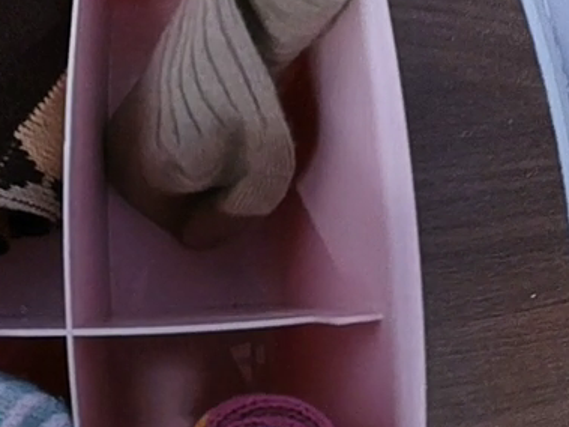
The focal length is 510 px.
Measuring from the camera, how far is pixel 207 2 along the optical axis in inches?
3.85

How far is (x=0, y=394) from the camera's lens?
0.268 feet

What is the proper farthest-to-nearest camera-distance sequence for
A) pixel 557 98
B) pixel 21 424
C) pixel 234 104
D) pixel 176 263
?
pixel 557 98 → pixel 176 263 → pixel 234 104 → pixel 21 424

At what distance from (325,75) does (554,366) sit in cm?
16.0

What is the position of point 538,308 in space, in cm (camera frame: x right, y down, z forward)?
(10.5, 3.8, 19.0)

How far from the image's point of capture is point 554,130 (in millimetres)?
206

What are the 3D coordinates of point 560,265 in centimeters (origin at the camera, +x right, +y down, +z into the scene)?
(11.8, 2.1, 19.5)

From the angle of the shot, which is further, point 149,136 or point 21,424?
point 149,136

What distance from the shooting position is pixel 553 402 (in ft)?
0.61

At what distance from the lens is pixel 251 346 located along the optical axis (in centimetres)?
15.8

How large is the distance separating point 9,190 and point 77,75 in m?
0.03

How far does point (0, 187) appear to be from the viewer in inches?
4.36

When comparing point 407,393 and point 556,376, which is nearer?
point 407,393

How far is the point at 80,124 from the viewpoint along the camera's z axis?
10.6 centimetres

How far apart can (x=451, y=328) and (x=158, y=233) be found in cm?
11.1

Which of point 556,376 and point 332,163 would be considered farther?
point 556,376

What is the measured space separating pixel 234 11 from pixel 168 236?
0.275ft

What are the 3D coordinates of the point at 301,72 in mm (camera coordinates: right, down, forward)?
(5, -37, 131)

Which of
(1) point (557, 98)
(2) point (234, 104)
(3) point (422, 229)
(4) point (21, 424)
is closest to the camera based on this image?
(4) point (21, 424)

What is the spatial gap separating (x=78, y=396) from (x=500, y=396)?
16.1 centimetres

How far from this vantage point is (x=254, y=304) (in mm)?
161

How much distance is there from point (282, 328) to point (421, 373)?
0.07 meters

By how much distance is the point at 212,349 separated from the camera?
15.6 cm
